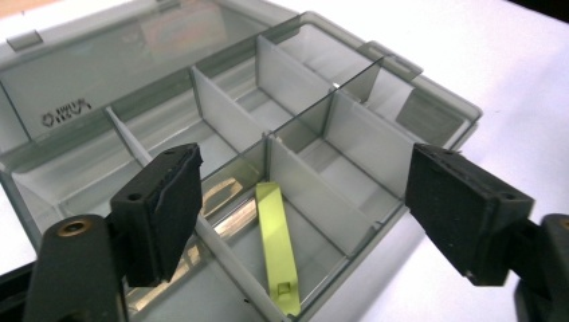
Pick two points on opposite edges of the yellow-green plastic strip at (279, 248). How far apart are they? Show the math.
Physical size ~ 1.4 cm
Endpoints: (263, 251), (292, 247)
Size in the image = sqrt((292 - 263)**2 + (251 - 247)**2) = 29 px
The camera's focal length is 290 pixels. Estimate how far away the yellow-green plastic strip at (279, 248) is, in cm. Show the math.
Distance from the camera = focal length * physical size / size in the image = 290 * 1.4 / 29 = 14.0 cm
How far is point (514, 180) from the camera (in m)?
0.183
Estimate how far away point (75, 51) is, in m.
0.221
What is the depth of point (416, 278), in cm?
14.4
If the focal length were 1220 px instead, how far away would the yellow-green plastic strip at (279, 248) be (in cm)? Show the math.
Distance from the camera = focal length * physical size / size in the image = 1220 * 1.4 / 29 = 58.9 cm
